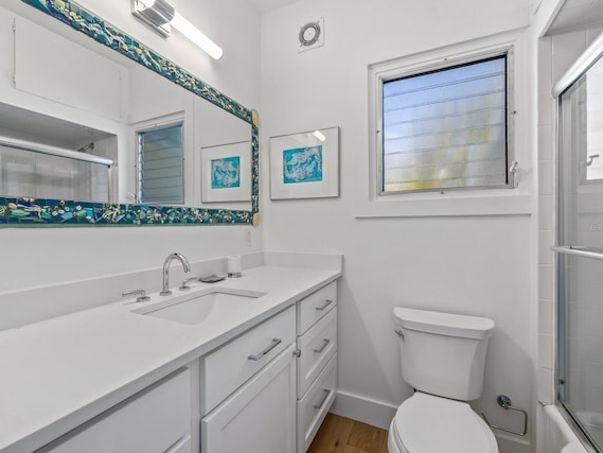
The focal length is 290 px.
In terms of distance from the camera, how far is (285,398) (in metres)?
1.14

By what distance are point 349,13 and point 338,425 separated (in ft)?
8.28

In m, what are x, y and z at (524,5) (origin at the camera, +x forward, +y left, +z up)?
(1.47, -1.08, 1.08)

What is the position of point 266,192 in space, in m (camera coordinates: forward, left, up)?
(2.06, 0.26, 0.24)

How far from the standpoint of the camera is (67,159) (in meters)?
0.95

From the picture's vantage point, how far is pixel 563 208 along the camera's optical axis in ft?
4.39

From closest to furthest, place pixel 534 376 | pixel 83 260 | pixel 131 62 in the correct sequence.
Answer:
pixel 83 260
pixel 131 62
pixel 534 376

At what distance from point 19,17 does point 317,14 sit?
1.63 m

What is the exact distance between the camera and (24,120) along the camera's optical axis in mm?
850

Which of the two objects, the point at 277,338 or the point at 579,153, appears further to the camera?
the point at 579,153

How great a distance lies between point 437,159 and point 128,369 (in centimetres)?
171

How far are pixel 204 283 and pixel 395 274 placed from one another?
1083mm

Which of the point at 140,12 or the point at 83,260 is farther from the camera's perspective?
the point at 140,12

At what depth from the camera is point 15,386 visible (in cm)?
50

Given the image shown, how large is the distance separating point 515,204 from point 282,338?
1.30 m

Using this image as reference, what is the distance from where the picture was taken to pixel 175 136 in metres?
1.38

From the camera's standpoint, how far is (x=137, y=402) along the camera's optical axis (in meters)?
0.56

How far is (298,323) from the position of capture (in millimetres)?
1265

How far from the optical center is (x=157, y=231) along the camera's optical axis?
4.24 feet

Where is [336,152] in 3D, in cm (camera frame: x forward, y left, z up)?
(183, -21, 47)

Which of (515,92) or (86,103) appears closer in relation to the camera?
(86,103)

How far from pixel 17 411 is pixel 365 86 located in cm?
195

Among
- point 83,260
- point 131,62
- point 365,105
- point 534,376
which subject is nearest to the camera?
point 83,260
